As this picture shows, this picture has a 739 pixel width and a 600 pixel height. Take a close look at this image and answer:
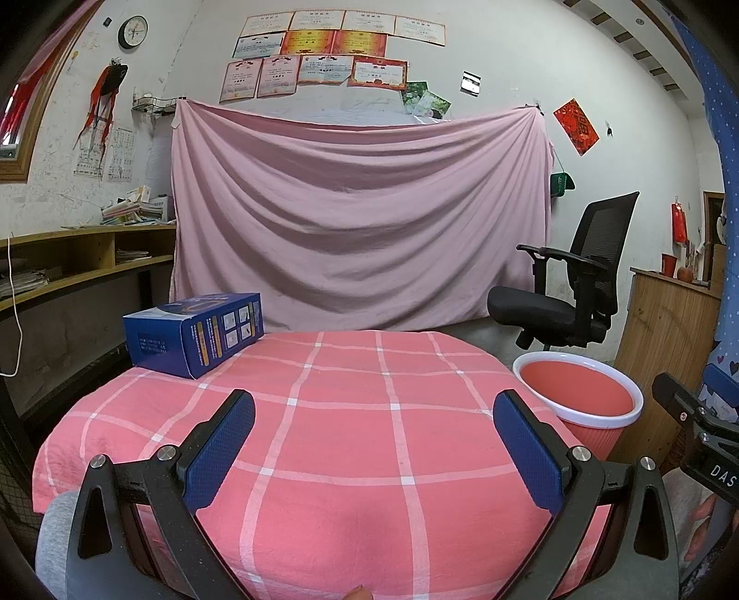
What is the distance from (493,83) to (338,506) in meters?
1.746

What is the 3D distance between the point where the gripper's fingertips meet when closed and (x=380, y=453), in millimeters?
111

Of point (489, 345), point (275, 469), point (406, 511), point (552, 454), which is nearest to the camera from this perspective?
point (552, 454)

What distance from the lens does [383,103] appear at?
104.7cm

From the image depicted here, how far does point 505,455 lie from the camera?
19.5cm

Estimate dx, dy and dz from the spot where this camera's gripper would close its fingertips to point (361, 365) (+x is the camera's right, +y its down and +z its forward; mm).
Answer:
(-13, 40, 256)

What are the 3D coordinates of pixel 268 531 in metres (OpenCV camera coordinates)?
(-0.062, 0.133, 0.124)

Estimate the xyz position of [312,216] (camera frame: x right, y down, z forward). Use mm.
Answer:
(-237, -389, 1092)

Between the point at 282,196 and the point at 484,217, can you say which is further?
the point at 484,217

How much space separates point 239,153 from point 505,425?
130.9cm

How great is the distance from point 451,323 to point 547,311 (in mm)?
557

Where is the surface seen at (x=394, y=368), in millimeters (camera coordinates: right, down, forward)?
(33, 79, 390)

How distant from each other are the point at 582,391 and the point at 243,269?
1231 millimetres

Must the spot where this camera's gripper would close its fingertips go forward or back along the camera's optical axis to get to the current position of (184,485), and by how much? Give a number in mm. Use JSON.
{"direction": "back", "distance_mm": 77}

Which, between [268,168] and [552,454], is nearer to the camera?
[552,454]

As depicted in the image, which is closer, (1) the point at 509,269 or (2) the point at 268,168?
(2) the point at 268,168

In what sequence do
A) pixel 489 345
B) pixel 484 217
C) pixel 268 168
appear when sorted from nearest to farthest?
pixel 268 168, pixel 484 217, pixel 489 345

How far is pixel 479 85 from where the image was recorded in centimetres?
103.8

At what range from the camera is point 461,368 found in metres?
0.391

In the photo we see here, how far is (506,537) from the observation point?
0.118m

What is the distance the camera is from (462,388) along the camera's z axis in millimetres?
324

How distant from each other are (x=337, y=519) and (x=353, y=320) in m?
1.085

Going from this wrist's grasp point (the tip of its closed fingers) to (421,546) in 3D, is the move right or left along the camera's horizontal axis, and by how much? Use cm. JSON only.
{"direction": "right", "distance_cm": 3.0}

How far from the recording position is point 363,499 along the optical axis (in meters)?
0.159

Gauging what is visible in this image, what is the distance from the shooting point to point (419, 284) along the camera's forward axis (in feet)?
3.991

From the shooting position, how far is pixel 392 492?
16.5 centimetres

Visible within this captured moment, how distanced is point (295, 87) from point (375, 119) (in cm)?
42.6
